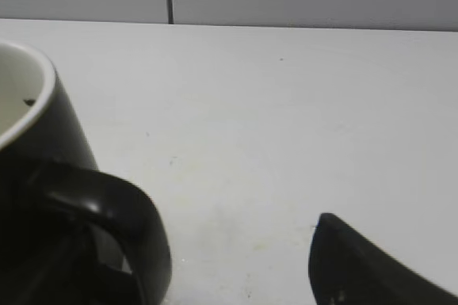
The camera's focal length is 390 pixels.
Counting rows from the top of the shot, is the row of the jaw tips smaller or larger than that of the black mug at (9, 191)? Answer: Larger.
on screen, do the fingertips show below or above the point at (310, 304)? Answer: Above.
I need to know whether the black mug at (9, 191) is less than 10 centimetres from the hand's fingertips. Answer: Yes.
